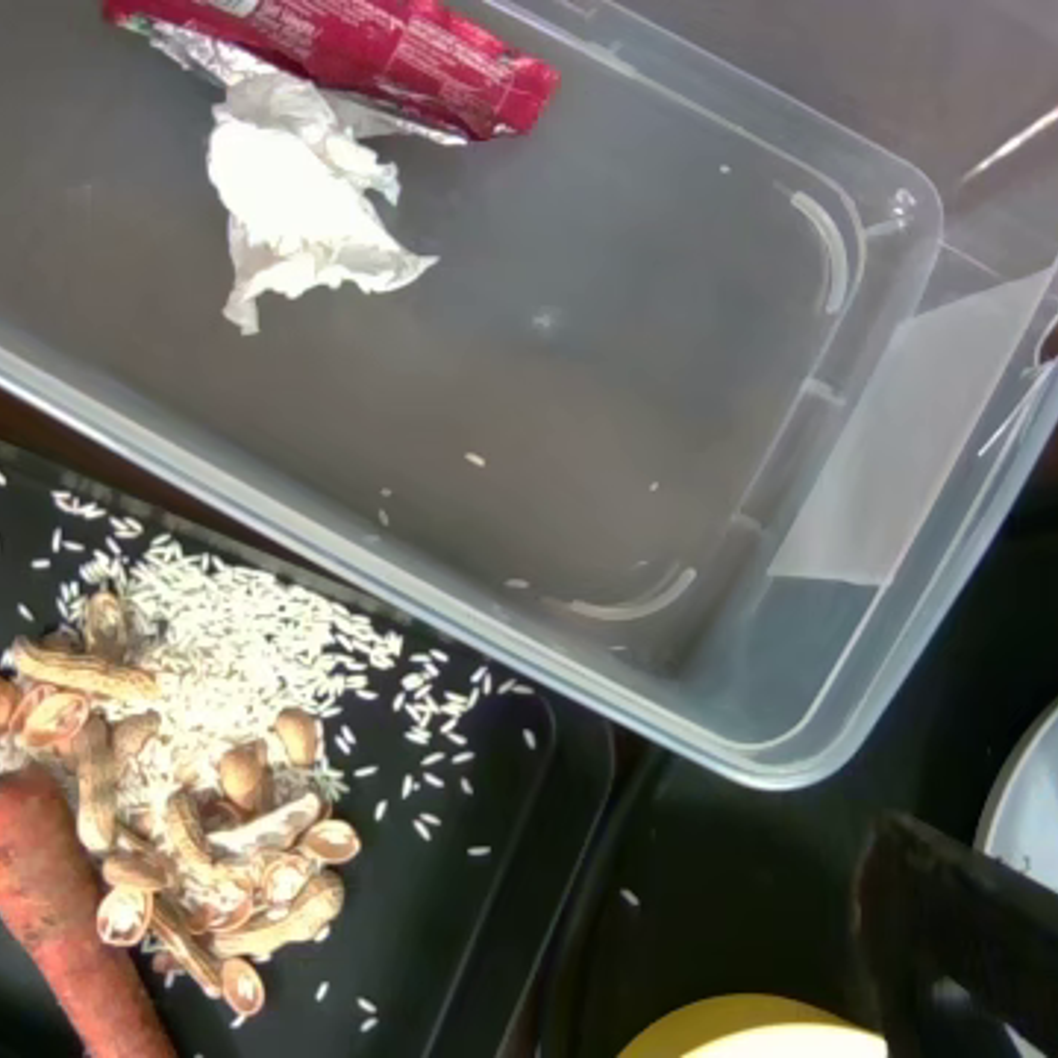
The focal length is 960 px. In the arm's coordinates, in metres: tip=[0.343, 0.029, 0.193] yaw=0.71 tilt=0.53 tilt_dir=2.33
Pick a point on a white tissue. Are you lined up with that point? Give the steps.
White tissue: pixel (295, 171)
Spot straight below the gripper: (413, 688)
Error right in the picture ≈ -0.032 m
Error up in the picture ≈ 0.142 m
Picture right, in the arm's axes = (cos(yaw), sin(yaw)) = (cos(0.71), sin(0.71)) = (0.758, 0.652)
Picture up, in the arm's axes = (-sin(yaw), cos(yaw)) = (-0.652, 0.758)
Move = error right × picture right + error up × picture up = -0.032 × (0.758, 0.652) + 0.142 × (-0.652, 0.758) = (-0.117, 0.087) m
New position = tip + move = (0.343, 0.029) + (-0.117, 0.087) = (0.226, 0.116) m
Distance to move = √((-0.117)² + 0.087²) = 0.146 m
Lined up (within 0.02 m)? 0.146 ≥ 0.02, so no
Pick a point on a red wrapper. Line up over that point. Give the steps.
Red wrapper: pixel (392, 48)
Spot straight below the gripper: (413, 688)
Error right in the picture ≈ -0.007 m
Error up in the picture ≈ 0.197 m
Picture right, in the arm's axes = (cos(yaw), sin(yaw)) = (cos(0.71), sin(0.71)) = (0.758, 0.652)
Picture up, in the arm's axes = (-sin(yaw), cos(yaw)) = (-0.652, 0.758)
Move = error right × picture right + error up × picture up = -0.007 × (0.758, 0.652) + 0.197 × (-0.652, 0.758) = (-0.134, 0.145) m
New position = tip + move = (0.343, 0.029) + (-0.134, 0.145) = (0.209, 0.174) m
Distance to move = √((-0.134)² + 0.145²) = 0.197 m
Already lined up (within 0.02 m)? 0.197 ≥ 0.02, so no
